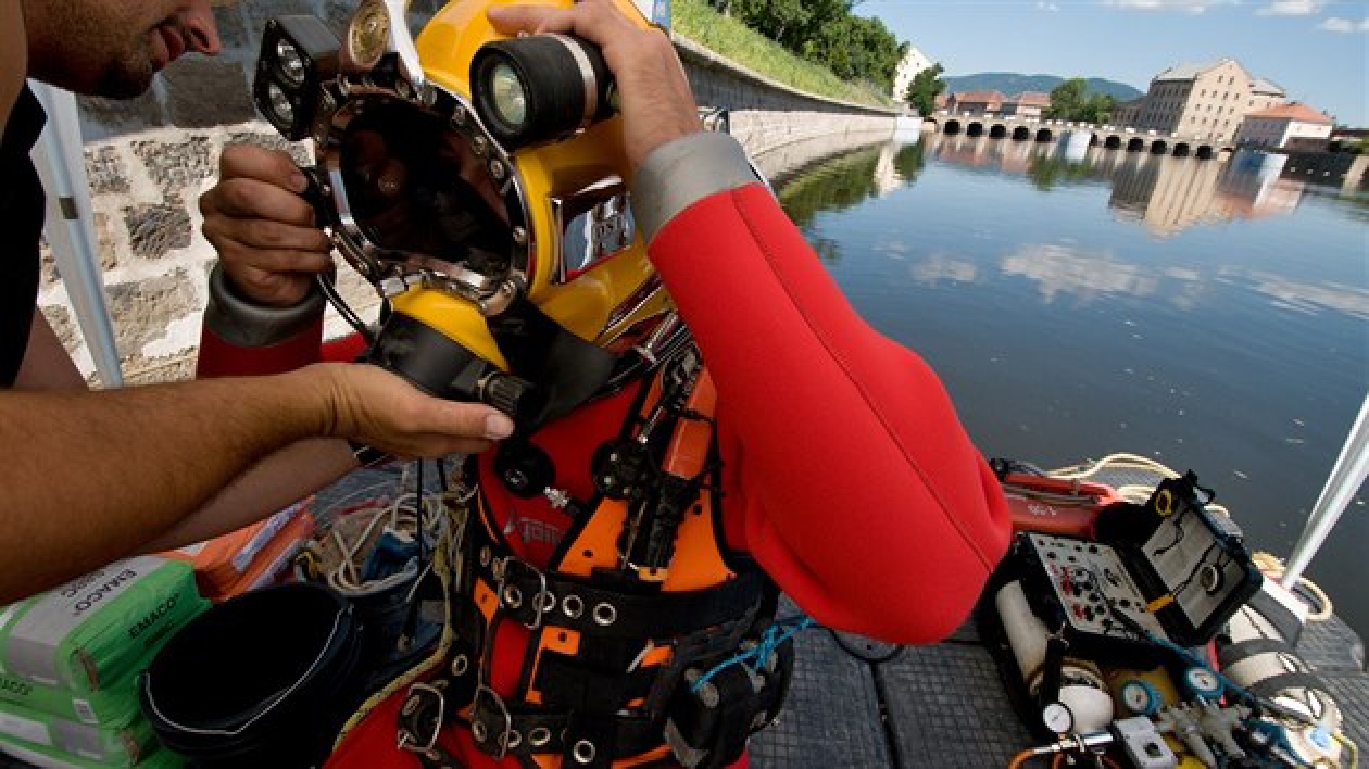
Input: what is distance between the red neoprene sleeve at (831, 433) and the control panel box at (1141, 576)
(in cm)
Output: About 112.7 cm apart.
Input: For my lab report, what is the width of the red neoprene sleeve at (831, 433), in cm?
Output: I'd estimate 17.0 cm.
